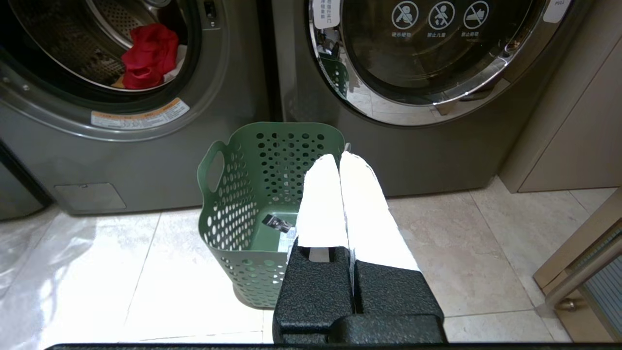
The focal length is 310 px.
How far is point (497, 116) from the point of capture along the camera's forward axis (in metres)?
0.78

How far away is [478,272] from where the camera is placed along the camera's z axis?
0.81 metres

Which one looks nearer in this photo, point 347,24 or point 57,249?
point 347,24

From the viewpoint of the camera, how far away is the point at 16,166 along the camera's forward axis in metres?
0.87

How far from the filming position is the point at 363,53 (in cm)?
65.8

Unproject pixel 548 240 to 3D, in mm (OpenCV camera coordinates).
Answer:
(668, 179, 876)

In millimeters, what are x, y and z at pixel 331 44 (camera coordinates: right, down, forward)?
(38, -268, 635)

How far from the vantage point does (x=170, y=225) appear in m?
0.93

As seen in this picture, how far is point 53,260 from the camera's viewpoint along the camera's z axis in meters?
0.86

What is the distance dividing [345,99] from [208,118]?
33.2 cm

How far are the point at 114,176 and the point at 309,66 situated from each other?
1.976 ft

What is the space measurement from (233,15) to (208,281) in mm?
628

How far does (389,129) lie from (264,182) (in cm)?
37.3

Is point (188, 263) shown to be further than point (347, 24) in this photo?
Yes

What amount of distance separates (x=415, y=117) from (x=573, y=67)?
1.225 ft

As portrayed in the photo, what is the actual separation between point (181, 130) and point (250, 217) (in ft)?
0.93

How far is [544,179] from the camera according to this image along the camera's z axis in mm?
934

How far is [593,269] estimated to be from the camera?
1.838 feet

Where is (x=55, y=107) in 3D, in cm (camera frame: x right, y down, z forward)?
(-56.5, -15.2, 68.3)

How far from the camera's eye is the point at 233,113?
0.76m
